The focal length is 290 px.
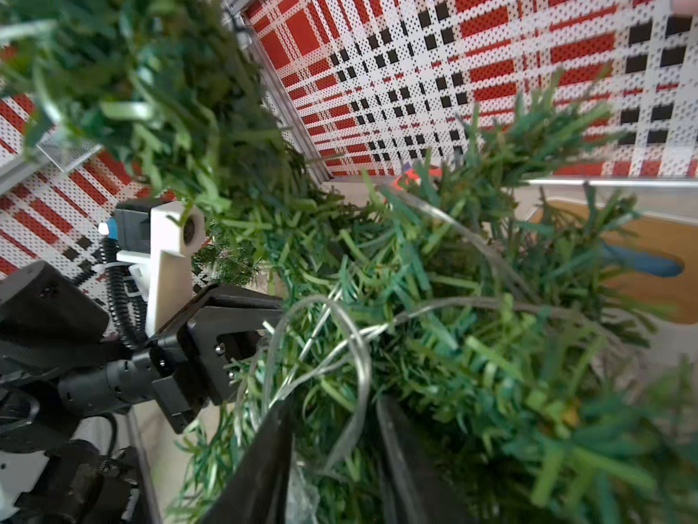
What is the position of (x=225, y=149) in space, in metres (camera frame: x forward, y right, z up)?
(0.068, -0.030, 0.025)

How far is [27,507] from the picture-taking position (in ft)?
1.022

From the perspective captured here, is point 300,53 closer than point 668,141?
No

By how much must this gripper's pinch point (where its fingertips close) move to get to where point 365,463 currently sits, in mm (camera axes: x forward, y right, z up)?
(-11, 10, -4)

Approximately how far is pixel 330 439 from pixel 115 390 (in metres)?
0.204

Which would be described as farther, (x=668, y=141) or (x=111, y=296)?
(x=668, y=141)

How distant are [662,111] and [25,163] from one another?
0.988 m

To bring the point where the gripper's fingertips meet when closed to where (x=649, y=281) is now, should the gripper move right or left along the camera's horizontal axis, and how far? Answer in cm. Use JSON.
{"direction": "right", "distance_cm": 28.7}

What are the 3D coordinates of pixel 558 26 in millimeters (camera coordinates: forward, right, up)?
(406, 278, 293)

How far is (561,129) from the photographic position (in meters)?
0.095

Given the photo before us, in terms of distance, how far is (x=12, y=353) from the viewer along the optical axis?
0.176 metres

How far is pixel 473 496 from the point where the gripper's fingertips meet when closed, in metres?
0.042

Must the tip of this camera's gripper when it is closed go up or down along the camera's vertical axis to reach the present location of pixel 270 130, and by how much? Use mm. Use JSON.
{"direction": "up", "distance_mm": 82}

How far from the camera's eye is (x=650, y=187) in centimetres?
44.5

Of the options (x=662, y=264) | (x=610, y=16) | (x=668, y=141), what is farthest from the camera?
(x=668, y=141)

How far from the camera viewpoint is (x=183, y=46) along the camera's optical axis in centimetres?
5.7

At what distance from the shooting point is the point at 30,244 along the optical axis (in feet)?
1.691

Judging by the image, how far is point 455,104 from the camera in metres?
0.563

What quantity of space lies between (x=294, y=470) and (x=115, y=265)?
185mm

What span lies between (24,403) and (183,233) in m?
0.177

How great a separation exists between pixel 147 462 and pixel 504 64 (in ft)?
2.753

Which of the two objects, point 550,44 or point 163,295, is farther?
point 550,44

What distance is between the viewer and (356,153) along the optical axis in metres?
0.813

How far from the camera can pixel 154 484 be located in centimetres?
44.2

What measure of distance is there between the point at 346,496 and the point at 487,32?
22.51 inches

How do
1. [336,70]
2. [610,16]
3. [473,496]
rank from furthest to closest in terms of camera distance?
[336,70]
[610,16]
[473,496]

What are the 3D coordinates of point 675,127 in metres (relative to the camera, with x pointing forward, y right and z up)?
(0.418, 0.434, 0.167)
